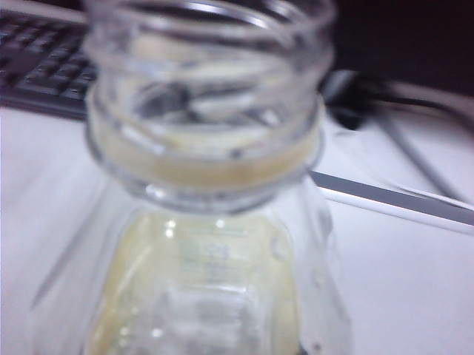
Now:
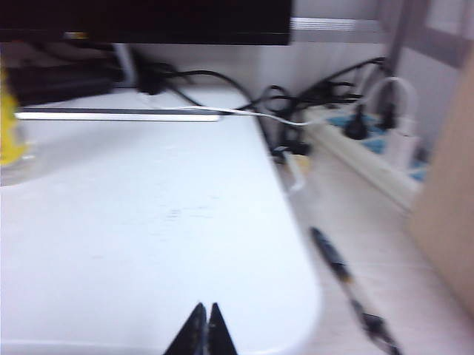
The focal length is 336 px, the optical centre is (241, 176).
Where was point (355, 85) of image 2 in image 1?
out of view
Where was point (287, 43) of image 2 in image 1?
out of view
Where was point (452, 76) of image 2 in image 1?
out of view
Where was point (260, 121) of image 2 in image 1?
out of view
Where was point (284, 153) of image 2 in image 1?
out of view
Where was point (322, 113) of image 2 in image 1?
out of view
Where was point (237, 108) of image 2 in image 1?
out of view
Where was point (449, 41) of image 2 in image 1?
out of view
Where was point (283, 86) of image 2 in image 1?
out of view
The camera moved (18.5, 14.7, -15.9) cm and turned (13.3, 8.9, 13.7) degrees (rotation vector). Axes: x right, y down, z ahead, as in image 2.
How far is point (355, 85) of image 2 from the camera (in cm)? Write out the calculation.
Match in image 1: out of view, so can't triangulate
Estimated depth ≈ 55.8 cm
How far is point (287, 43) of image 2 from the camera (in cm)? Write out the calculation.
Match in image 1: out of view, so can't triangulate
Estimated depth ≈ 42.7 cm
